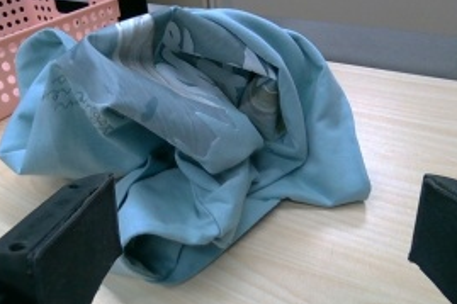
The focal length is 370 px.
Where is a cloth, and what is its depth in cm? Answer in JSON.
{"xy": [196, 116], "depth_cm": 21.9}
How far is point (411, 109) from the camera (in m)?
0.398
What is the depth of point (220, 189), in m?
0.234
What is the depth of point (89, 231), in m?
0.081
